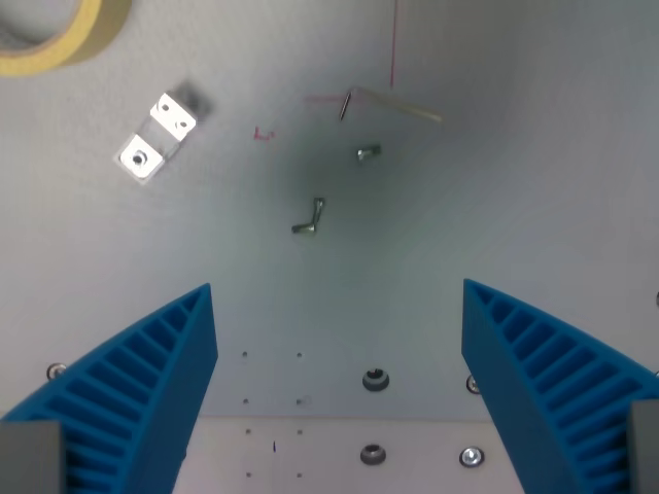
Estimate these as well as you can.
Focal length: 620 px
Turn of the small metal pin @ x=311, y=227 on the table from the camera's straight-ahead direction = 39 deg
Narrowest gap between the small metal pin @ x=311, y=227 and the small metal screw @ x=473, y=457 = 0.188 m
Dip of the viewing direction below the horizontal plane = 71 deg
